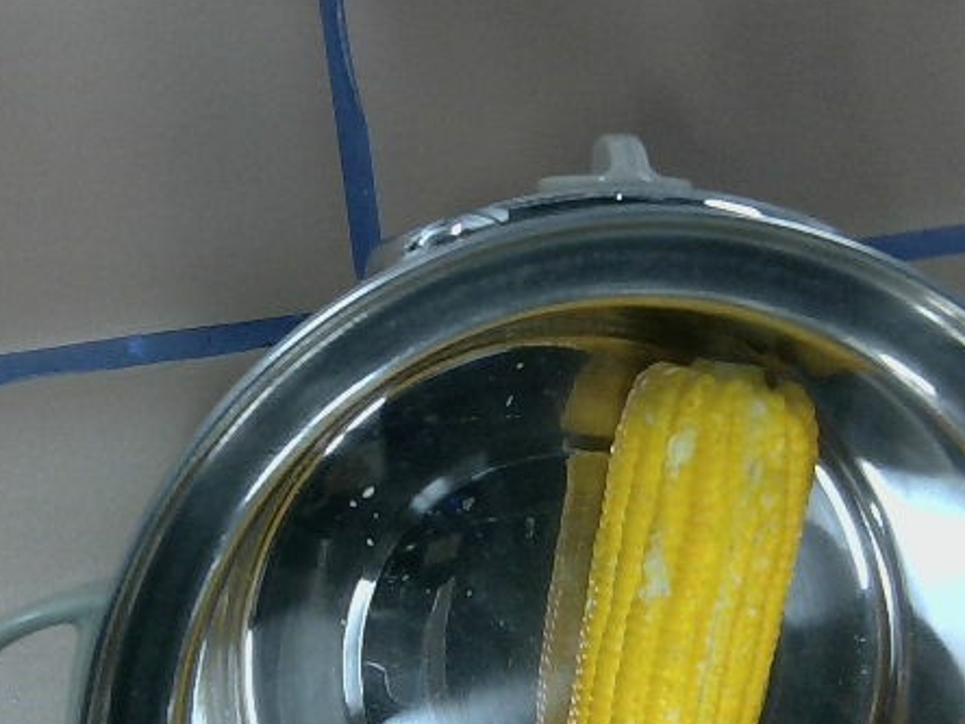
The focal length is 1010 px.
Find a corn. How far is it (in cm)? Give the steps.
Position in the image: (713, 451)
Edge pixels: (581, 640), (765, 676)
Size in the image = √((765 − 581)² + (676 − 640)²) = 187 px
Actual size ≈ 4.7 cm
Distance from the camera = focal length × actual size / size in the image = 1010 × 4.7 / 187 = 25.4 cm
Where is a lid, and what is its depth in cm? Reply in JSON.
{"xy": [342, 629], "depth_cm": 29.2}
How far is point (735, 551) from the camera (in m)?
0.25
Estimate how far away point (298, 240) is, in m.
0.33
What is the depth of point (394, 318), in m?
0.20
